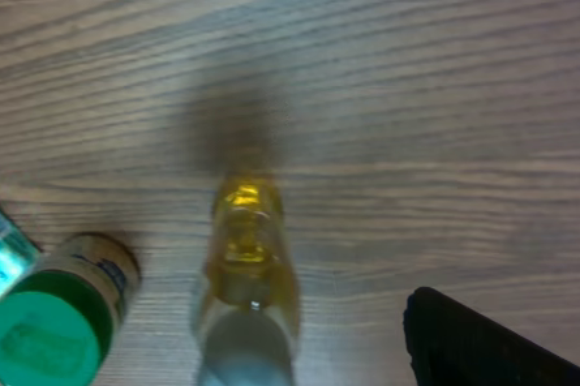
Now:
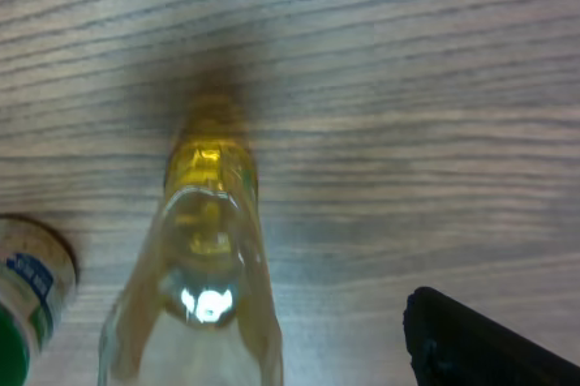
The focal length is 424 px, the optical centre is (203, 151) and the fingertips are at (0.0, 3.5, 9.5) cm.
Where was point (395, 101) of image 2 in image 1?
[385, 154]
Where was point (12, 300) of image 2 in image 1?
[103, 290]
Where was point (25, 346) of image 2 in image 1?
[112, 322]
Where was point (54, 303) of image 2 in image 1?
[126, 298]
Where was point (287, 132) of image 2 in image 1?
[304, 175]
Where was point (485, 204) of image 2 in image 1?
[457, 234]
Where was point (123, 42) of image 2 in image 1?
[185, 107]
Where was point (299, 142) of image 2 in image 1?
[313, 183]
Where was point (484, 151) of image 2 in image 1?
[453, 193]
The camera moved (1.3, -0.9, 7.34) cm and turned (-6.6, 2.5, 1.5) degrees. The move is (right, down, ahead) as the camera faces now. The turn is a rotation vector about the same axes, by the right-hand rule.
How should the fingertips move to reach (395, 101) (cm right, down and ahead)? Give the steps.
In image 1: (385, 154)
Lens distortion: small
With the camera's turn undone = (385, 154) rotated by (6.6, -2.5, -1.5) degrees = (364, 101)
Disparity in x = 364 - 395 = -31 px
Pixels from centre = 364 - 203 = 161 px
Depth = (focal length × move right - pixels from centre × move ahead) / disparity = (424 × 1.3 - 161 × 7.34) / (-31) = (551.2 - 1181.74) / (-31) = -630.54 / (-31) = 20.3 cm
Right of the camera = (x - centre x) × depth / focal length = (395 - 203) × 20.3 / 424 = 9.2 cm
Down from the camera = (y - centre y) × depth / focal length = (101 - 151) × 20.3 / 424 = -2.4 cm
From the fingertips = (right, down, depth) - fingertips = (9.2, -2.4, 20.3) - (0.0, 3.5, 9.5) = (9.2, -5.9, 10.8) cm
Between the fingers? no
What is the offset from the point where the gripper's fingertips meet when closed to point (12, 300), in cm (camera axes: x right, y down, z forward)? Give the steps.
In image 1: (103, 290)
Lens distortion: small
With the camera's turn undone = (103, 290) rotated by (6.6, -2.5, -1.5) degrees = (90, 242)
Disparity in x = 90 - 12 = 78 px
Pixels from centre = 90 - 203 = -113 px
Depth = (focal length × move right - pixels from centre × move ahead) / disparity = (424 × 1.3 - (-113) × 7.34) / 78 = (551.2 - (-829.42)) / 78 = 1380.62 / 78 = 17.7 cm
Right of the camera = (x - centre x) × depth / focal length = (12 - 203) × 17.7 / 424 = -8.0 cm
Down from the camera = (y - centre y) × depth / focal length = (300 - 151) × 17.7 / 424 = 6.2 cm
From the fingertips = (right, down, depth) - fingertips = (-8.0, 6.2, 17.7) - (0.0, 3.5, 9.5) = (-8.0, 2.7, 8.2) cm
Between the fingers? no
